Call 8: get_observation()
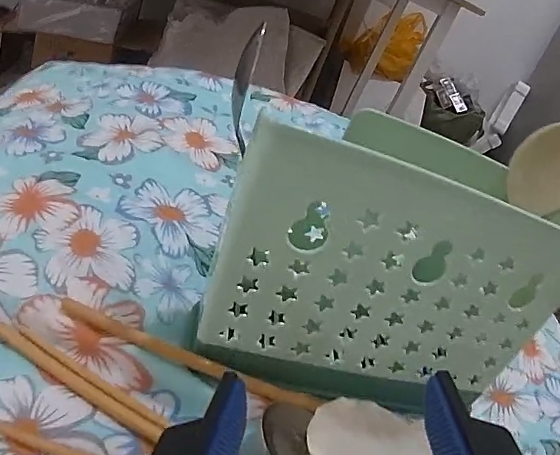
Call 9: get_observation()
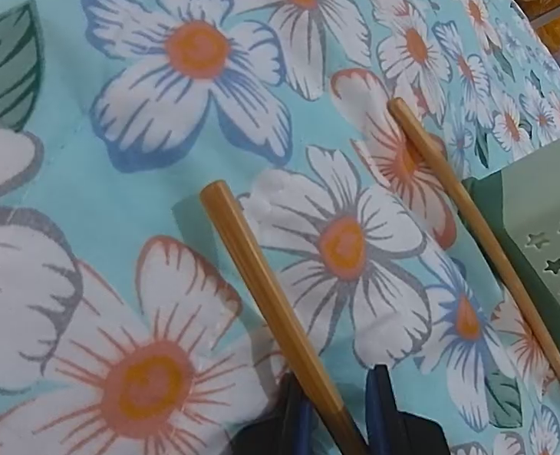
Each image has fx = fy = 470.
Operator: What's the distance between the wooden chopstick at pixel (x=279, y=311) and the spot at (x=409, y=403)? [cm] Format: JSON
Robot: {"result_cm": 5}
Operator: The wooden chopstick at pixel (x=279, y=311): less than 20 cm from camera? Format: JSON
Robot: {"result": true}
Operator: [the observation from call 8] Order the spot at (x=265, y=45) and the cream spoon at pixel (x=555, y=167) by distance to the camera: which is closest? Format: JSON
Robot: {"result": "cream spoon at pixel (x=555, y=167)"}
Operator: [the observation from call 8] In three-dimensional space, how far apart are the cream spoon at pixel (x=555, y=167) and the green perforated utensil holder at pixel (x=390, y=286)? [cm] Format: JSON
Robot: {"result_cm": 11}
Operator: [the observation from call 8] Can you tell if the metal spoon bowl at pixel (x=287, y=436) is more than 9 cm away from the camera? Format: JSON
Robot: {"result": true}
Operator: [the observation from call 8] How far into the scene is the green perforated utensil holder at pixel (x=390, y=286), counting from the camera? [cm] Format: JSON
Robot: {"result_cm": 20}
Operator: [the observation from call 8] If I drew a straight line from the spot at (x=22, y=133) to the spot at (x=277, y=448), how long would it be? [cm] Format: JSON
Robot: {"result_cm": 30}
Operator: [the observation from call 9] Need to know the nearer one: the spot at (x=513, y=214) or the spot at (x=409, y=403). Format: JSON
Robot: {"result": "spot at (x=409, y=403)"}
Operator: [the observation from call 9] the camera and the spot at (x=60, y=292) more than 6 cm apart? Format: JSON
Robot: {"result": true}
